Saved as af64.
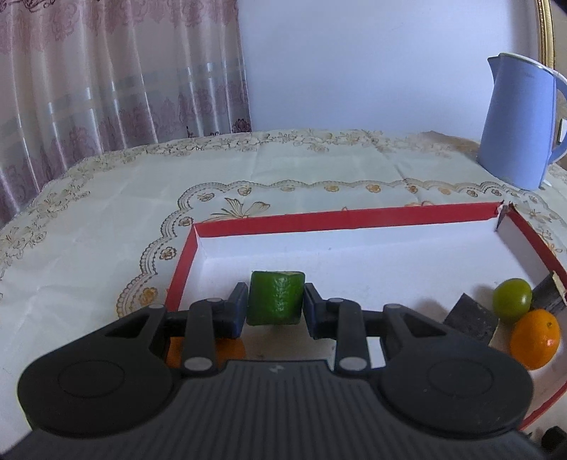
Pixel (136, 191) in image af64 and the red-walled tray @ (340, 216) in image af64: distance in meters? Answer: around 0.288 m
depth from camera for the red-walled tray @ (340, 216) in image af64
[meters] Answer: around 0.207 m
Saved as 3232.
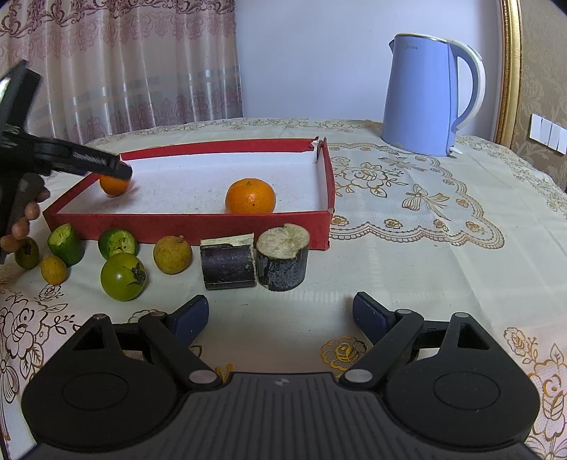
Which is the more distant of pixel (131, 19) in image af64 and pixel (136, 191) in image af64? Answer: pixel (131, 19) in image af64
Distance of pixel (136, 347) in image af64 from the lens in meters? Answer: around 0.062 m
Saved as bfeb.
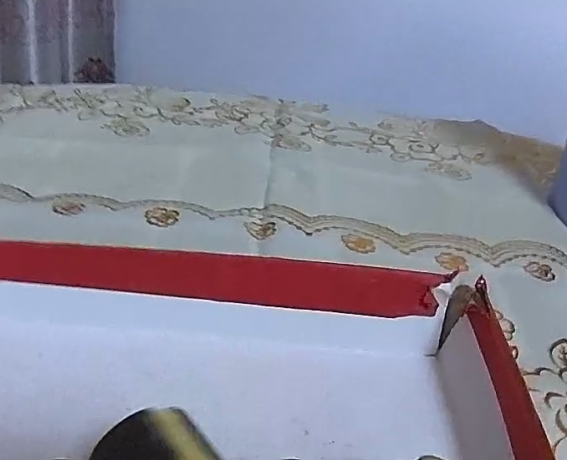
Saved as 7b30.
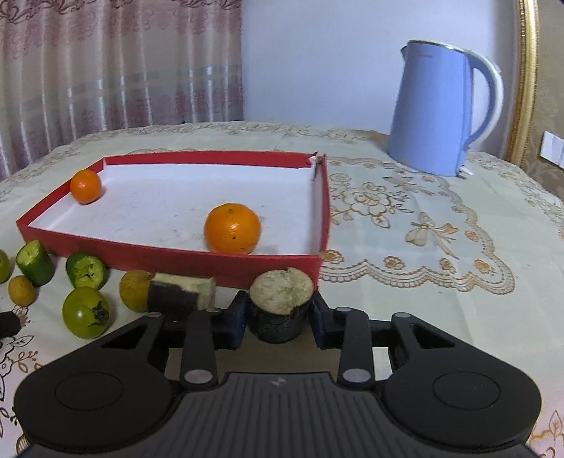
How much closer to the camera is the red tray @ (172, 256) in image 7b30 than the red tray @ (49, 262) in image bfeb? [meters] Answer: 0.058 m
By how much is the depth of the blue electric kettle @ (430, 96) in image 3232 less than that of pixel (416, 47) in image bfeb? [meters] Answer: 0.634 m
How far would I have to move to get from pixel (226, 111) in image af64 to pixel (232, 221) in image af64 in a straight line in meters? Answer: around 1.067 m
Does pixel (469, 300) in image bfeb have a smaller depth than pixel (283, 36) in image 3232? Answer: yes
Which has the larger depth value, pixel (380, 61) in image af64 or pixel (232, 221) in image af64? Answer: pixel (380, 61) in image af64
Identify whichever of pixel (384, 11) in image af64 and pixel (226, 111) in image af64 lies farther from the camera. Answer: pixel (226, 111) in image af64
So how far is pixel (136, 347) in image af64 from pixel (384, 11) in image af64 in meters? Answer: around 1.106 m
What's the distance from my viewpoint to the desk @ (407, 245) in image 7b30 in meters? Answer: around 0.227 m
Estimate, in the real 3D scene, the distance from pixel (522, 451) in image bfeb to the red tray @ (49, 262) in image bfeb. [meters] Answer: around 0.176 m
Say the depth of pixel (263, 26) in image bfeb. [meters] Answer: around 1.086 m
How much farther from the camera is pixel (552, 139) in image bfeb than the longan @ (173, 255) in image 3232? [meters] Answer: 0.784 m
